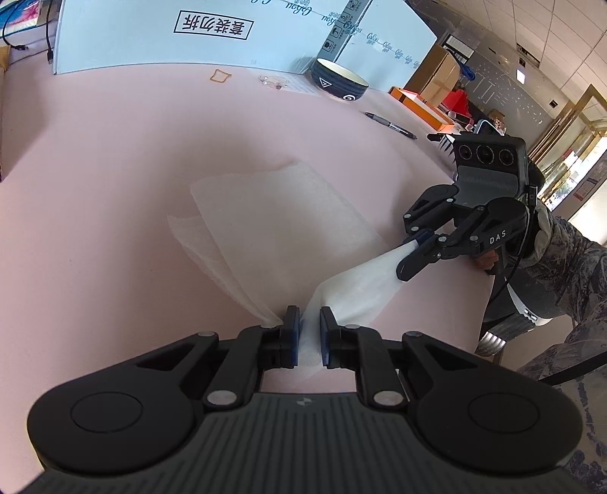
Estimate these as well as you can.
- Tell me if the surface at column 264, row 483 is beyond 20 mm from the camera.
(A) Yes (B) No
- A
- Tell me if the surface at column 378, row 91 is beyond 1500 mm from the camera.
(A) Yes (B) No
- B
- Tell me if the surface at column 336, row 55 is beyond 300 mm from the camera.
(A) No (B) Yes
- B
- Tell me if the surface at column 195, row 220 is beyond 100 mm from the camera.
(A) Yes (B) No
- A
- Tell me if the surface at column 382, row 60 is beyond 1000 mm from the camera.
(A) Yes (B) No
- B
